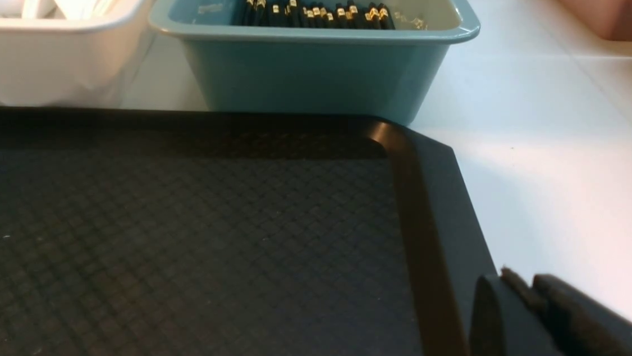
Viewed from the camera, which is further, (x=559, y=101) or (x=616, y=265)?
(x=559, y=101)

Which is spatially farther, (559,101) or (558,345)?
(559,101)

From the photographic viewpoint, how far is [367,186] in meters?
0.346

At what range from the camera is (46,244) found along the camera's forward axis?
0.998 ft

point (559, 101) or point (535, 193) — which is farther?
point (559, 101)

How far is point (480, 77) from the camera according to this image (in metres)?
0.477

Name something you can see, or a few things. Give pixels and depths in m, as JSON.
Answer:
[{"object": "white table", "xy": [551, 164], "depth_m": 0.375}, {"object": "pink container", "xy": [596, 0], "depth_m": 0.530}]

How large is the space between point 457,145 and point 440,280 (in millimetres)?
160

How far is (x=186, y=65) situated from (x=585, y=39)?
1.366ft

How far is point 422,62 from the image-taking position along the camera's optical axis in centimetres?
35.4

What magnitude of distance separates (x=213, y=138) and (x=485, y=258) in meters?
0.218

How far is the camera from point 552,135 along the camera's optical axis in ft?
1.321

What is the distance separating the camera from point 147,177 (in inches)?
13.87

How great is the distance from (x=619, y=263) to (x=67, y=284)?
317mm

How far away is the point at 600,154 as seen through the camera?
384mm

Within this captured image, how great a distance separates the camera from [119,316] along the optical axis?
265 millimetres

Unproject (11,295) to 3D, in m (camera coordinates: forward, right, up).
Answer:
(0.276, -0.161, -0.062)

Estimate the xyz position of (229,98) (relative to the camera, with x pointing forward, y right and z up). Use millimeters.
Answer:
(389, -66, 60)
